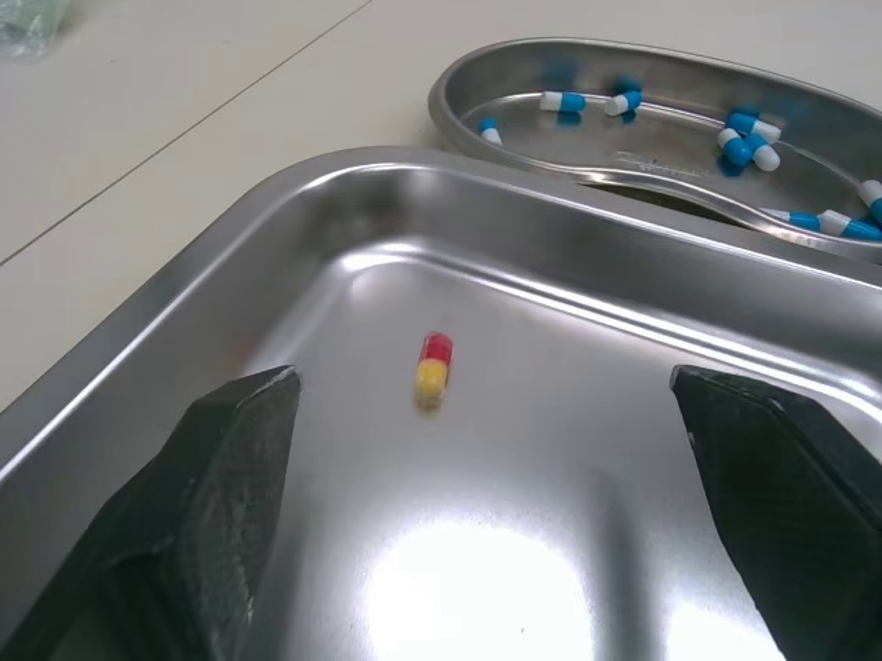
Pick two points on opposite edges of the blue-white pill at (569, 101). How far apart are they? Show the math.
Actual span ≈ 2.0 cm
Edge pixels: (540, 100), (586, 103)
Span in pixels = √((586 − 540)² + (103 − 100)²) = 46 px
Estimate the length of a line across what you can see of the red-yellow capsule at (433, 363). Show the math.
Actual span ≈ 2.0 cm
Edge pixels: (427, 408), (438, 333)
Span in pixels = √((438 − 427)² + (408 − 333)²) = 76 px
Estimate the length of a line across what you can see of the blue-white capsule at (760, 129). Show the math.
Actual span ≈ 2.2 cm
Edge pixels: (727, 118), (779, 136)
Span in pixels = √((779 − 727)² + (136 − 118)²) = 55 px
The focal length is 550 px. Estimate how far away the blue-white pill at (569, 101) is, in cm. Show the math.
Distance from the camera = focal length × actual span / span in pixels = 550 × 2.0 / 46 = 23.9 cm
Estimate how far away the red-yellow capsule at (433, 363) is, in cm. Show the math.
Distance from the camera = focal length × actual span / span in pixels = 550 × 2.0 / 76 = 14.5 cm
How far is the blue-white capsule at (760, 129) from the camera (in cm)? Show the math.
Distance from the camera = focal length × actual span / span in pixels = 550 × 2.2 / 55 = 22.0 cm
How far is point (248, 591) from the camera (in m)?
0.072
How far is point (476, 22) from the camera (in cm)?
30.3
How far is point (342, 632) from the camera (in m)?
0.101
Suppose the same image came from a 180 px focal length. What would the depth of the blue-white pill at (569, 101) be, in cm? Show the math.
Distance from the camera = focal length × actual span / span in pixels = 180 × 2.0 / 46 = 7.8 cm
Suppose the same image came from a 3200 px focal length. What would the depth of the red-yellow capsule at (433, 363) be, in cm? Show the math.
Distance from the camera = focal length × actual span / span in pixels = 3200 × 2.0 / 76 = 84.2 cm
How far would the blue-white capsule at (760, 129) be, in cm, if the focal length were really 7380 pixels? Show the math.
Distance from the camera = focal length × actual span / span in pixels = 7380 × 2.2 / 55 = 295.2 cm
